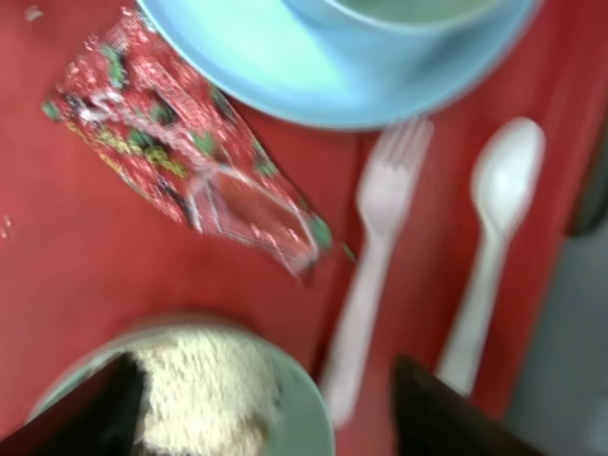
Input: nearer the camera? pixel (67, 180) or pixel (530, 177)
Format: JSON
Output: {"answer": "pixel (67, 180)"}
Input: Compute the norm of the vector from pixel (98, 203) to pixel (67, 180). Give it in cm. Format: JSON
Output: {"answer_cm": 1.5}
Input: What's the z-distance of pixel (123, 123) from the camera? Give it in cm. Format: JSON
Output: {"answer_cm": 16.1}
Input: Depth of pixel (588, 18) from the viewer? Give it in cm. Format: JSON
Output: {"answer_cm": 21.3}
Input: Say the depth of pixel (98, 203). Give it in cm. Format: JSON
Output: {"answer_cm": 16.7}
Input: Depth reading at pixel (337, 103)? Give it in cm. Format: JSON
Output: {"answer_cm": 17.9}
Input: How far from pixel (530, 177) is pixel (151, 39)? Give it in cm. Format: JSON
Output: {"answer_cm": 19.1}
